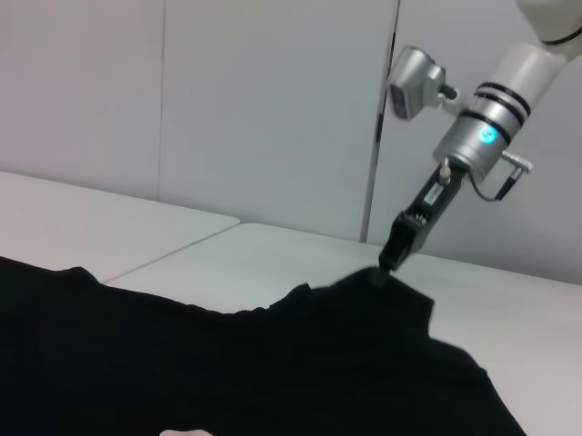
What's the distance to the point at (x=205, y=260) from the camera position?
69.7 cm
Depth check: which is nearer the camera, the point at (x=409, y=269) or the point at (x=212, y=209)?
the point at (x=409, y=269)
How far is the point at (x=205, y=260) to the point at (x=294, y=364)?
28.2 cm
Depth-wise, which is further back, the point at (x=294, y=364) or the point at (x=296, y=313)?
the point at (x=296, y=313)
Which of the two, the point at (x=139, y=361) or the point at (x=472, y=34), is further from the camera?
the point at (x=472, y=34)
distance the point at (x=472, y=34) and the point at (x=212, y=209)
48.2 cm
